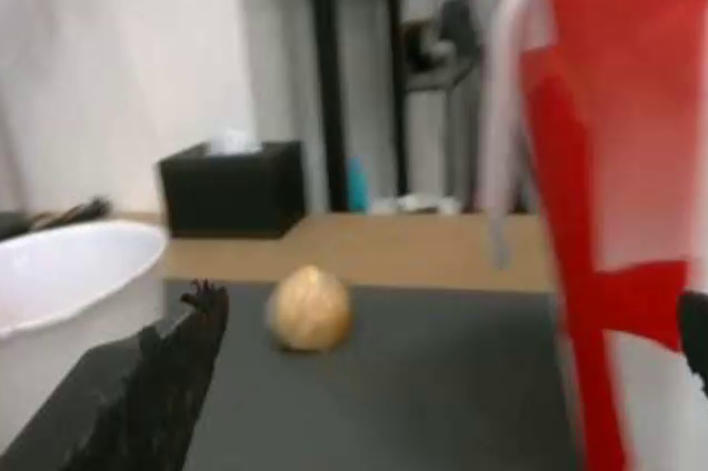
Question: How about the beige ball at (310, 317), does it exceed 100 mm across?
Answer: no

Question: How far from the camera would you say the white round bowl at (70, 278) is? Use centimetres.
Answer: 59 cm

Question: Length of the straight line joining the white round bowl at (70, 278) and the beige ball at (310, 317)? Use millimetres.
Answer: 279 mm

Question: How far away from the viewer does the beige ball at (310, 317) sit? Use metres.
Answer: 0.54 m

